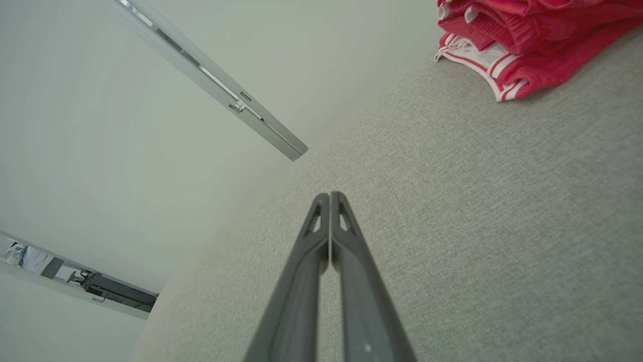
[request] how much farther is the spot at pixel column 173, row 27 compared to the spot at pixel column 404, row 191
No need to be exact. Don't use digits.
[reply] Thirty-seven centimetres.
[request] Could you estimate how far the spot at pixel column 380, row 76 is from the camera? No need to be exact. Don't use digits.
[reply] Seventy centimetres.
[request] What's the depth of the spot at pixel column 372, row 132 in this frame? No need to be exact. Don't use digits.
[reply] Thirty-three centimetres.
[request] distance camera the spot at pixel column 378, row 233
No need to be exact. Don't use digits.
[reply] Twenty-two centimetres.
